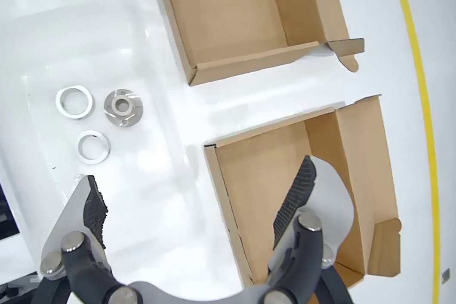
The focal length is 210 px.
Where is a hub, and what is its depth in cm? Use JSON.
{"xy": [124, 107], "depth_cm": 30.2}
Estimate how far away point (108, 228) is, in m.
0.324
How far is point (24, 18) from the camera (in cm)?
27.8
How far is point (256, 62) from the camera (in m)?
0.306
